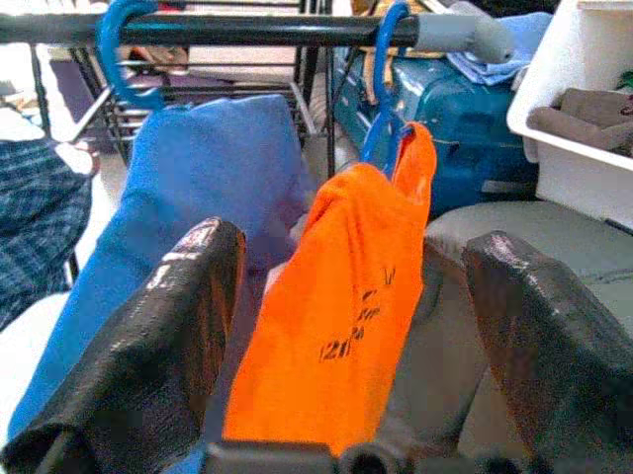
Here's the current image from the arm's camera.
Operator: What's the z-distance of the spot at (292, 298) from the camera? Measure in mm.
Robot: around 236 mm
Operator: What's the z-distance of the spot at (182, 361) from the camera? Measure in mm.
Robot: around 66 mm
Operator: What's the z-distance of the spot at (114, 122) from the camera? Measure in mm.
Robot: around 1158 mm
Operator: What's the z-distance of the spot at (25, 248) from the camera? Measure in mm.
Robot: around 401 mm
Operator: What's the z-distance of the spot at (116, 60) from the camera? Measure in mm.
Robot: around 213 mm
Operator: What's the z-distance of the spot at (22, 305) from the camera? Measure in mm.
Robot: around 401 mm
